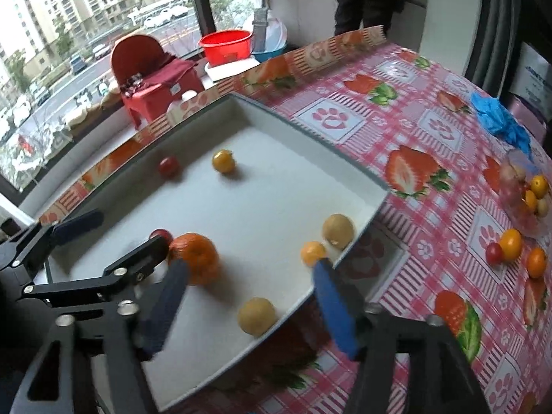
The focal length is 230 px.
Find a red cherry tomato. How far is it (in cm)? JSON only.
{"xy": [170, 165], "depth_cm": 23.5}
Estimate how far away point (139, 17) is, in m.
1.54
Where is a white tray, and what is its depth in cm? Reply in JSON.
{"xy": [258, 215], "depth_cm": 20.7}
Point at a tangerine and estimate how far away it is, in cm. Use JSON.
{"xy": [193, 248], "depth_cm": 15.9}
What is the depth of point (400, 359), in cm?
12.4
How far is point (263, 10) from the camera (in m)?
1.20
